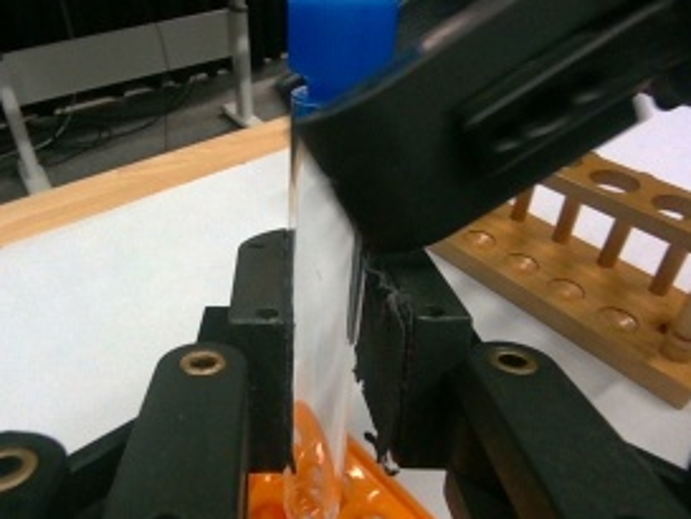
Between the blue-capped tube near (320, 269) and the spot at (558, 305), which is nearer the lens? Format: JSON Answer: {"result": "blue-capped tube near (320, 269)"}
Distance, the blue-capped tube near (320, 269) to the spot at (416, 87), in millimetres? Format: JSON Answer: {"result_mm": 30}
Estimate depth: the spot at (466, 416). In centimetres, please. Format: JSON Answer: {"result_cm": 7.4}
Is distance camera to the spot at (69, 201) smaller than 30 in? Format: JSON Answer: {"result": true}
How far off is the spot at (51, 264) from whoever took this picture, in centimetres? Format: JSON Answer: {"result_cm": 34.6}
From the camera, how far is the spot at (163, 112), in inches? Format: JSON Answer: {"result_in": 80.9}
